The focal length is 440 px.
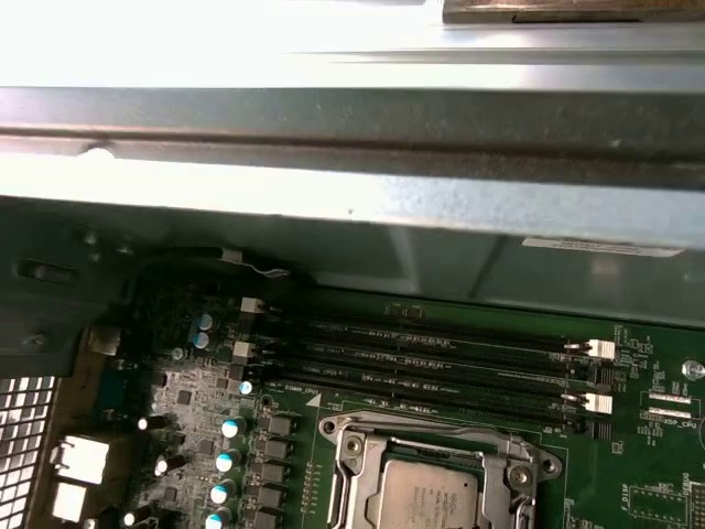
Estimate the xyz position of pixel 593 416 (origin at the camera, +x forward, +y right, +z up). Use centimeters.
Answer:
(17.0, 9.4, -5.7)

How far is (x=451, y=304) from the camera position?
7.29 inches

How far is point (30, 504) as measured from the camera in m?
0.173

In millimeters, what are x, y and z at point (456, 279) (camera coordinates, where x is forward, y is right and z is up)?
(143, 34, -3)

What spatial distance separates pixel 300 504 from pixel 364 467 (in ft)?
0.112

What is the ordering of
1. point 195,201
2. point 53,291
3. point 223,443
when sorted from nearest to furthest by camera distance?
point 195,201, point 53,291, point 223,443

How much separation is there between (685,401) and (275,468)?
164 millimetres

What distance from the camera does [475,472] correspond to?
16.7cm

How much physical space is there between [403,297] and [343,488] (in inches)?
3.21

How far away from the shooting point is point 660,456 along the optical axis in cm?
16.5

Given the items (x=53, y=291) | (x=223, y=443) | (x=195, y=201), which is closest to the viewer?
(x=195, y=201)

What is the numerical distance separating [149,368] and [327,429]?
0.293ft

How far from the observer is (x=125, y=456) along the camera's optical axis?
0.189 meters

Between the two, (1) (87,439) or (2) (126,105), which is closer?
(2) (126,105)

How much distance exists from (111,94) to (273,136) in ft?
0.091

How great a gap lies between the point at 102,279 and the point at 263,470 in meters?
0.101

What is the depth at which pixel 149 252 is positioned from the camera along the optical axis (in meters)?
0.171

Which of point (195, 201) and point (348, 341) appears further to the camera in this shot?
point (348, 341)

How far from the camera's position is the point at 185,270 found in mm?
196

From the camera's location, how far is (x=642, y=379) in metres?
0.169

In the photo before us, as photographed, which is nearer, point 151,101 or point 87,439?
point 151,101

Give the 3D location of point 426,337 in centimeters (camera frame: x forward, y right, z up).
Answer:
(18.4, 3.1, -2.9)

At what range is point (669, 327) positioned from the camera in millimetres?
169
